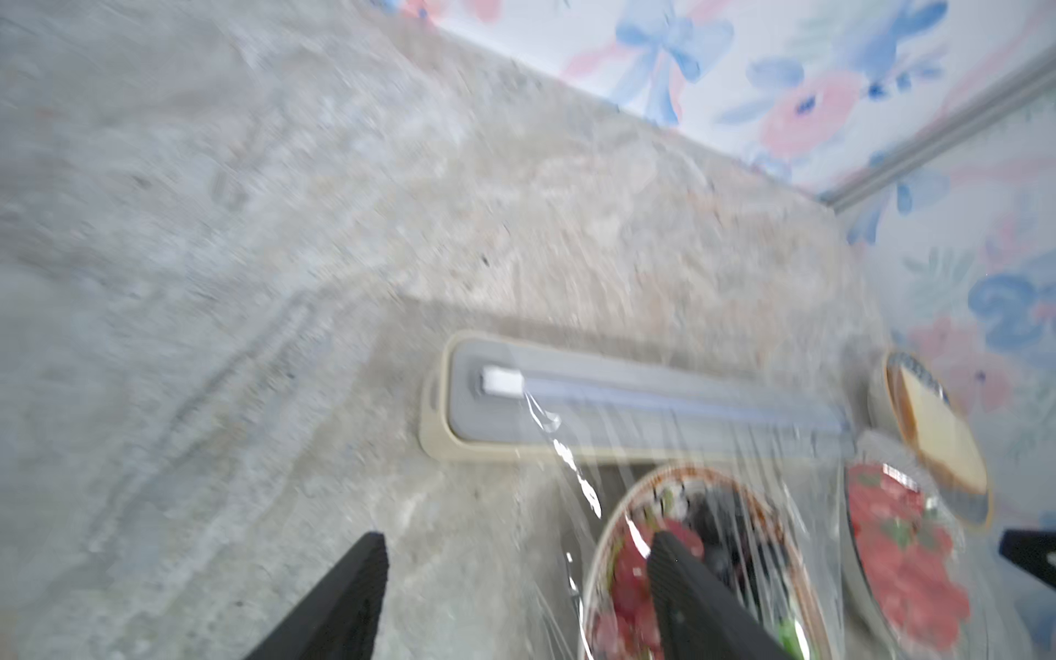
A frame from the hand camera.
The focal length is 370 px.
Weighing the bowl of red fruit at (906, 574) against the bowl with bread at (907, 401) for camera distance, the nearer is the bowl of red fruit.
